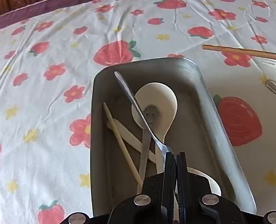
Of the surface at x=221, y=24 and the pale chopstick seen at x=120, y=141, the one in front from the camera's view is the pale chopstick seen at x=120, y=141.
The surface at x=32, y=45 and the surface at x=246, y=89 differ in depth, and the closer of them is the surface at x=246, y=89.
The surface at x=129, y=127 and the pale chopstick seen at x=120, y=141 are 29 mm apart.
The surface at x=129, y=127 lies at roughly 247 mm from the camera.
